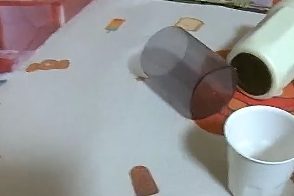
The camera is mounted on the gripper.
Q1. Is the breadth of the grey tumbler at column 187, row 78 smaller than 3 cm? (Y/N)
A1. N.

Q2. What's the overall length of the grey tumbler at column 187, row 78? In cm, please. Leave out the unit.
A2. 11.3

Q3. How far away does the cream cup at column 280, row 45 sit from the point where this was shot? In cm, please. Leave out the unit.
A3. 37.7

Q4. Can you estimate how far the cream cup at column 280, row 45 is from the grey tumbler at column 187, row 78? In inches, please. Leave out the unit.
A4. 4.5

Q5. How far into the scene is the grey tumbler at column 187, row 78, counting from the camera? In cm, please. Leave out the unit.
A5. 35.6

